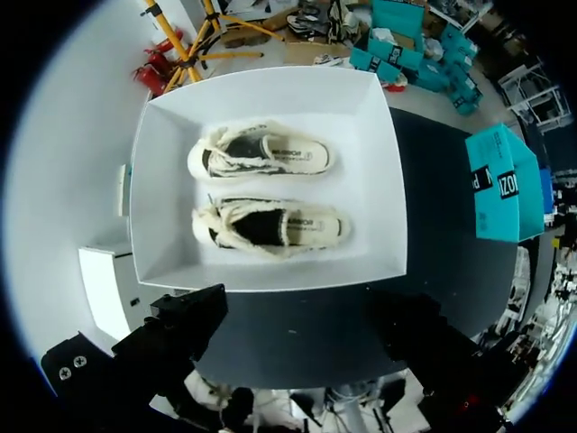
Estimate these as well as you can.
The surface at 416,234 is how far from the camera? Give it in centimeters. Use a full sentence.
The distance between the lens and the surface at 416,234 is 34.7 cm.

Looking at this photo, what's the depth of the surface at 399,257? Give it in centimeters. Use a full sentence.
Measured from the camera, the surface at 399,257 is 22.2 cm away.

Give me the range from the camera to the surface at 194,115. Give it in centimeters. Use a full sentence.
Seen from the camera, the surface at 194,115 lies at a depth of 29.0 cm.

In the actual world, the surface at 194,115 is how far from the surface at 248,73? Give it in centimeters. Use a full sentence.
The surface at 194,115 and the surface at 248,73 sit about 15.3 cm from each other.

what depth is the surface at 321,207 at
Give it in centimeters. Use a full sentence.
In this image, the depth of the surface at 321,207 is roughly 30.9 cm.

